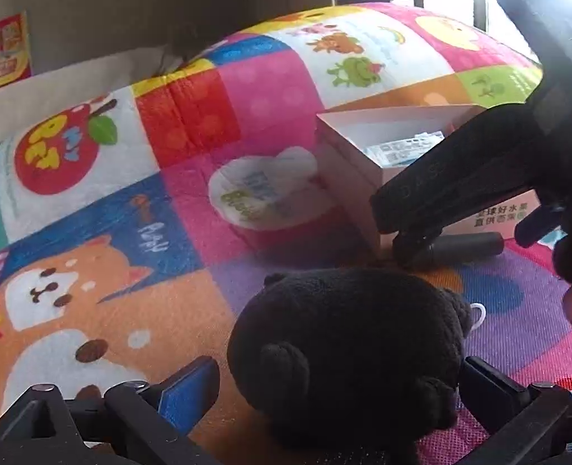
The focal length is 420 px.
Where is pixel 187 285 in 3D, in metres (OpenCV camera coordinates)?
(-0.071, 0.037, 0.294)

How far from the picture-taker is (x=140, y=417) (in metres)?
0.082

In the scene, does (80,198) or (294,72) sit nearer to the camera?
(80,198)

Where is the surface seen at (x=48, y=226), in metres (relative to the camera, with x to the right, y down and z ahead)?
(-0.271, -0.010, 0.422)

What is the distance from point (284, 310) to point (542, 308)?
0.182 m

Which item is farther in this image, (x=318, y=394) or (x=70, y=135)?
(x=70, y=135)

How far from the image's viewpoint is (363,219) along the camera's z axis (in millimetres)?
313

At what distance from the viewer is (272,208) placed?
1.309ft

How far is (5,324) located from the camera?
272 millimetres

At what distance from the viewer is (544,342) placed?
0.629 ft

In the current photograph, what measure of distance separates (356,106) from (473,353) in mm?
364

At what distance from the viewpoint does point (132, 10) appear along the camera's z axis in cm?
107.2

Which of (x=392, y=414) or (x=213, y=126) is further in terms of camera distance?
(x=213, y=126)

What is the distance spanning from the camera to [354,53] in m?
0.507

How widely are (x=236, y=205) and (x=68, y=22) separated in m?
1.047

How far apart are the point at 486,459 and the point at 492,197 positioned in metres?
0.126

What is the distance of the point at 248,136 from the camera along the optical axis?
0.466 metres
